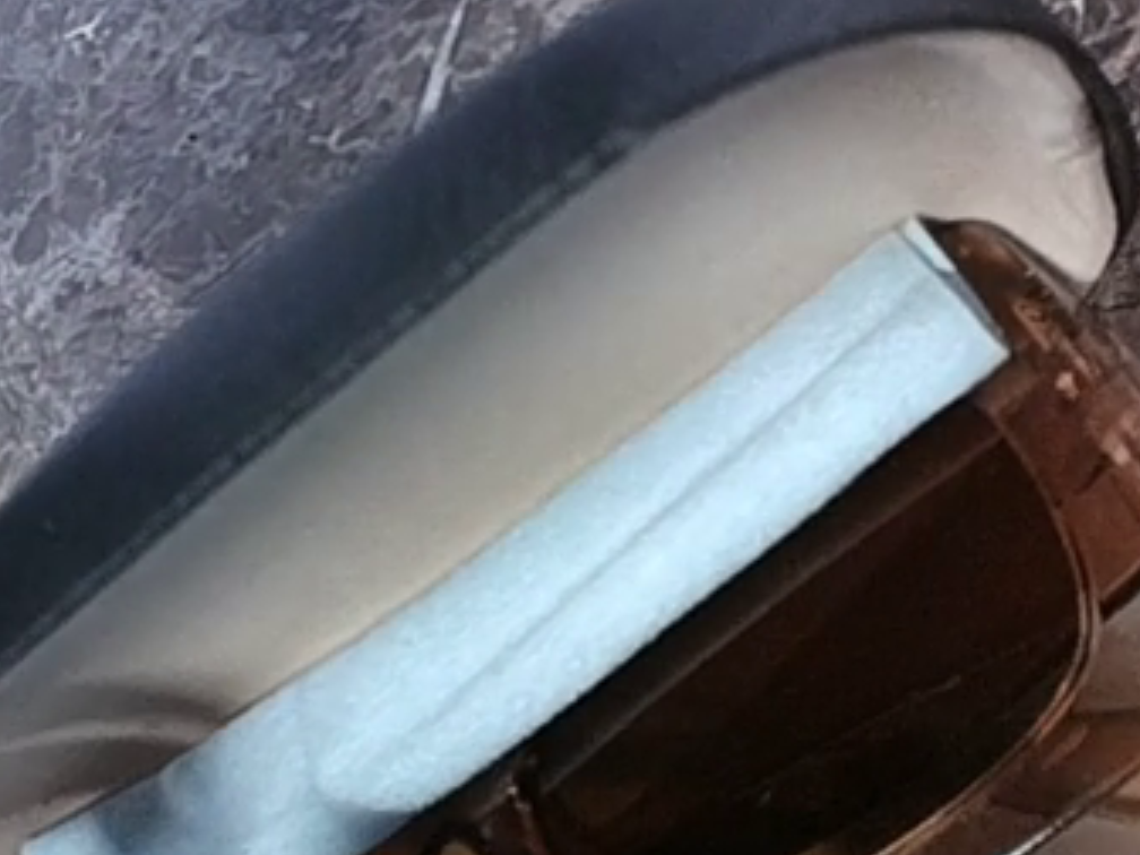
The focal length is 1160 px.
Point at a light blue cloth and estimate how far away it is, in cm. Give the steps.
Pixel: (405, 714)
Edges: (469, 564), (567, 703)
Span in the image = √((567 − 469)² + (703 − 564)²) = 170 px
Physical span ≈ 1.3 cm
Distance = focal length × physical span / span in the image = 1160 × 1.3 / 170 = 8.9 cm
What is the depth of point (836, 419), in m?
0.073
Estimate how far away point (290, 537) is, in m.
0.071
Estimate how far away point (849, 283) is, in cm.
7.3
